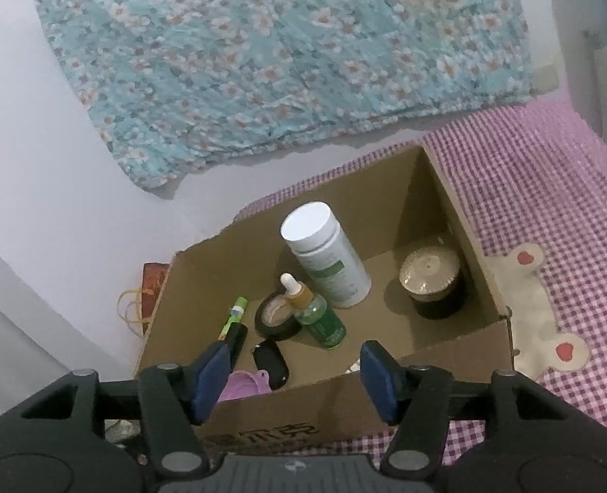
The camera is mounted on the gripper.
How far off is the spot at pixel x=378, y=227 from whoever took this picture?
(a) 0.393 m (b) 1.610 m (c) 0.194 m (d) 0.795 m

(a) 0.393 m

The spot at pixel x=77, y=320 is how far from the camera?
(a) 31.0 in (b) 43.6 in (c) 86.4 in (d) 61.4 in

(a) 31.0 in

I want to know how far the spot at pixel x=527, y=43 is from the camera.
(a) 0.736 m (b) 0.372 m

(a) 0.736 m

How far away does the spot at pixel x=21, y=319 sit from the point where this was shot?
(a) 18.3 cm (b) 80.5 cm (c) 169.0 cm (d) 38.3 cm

(b) 80.5 cm

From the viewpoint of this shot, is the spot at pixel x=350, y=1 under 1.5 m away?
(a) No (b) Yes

(b) Yes

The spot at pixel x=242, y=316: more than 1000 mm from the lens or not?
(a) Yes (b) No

(b) No

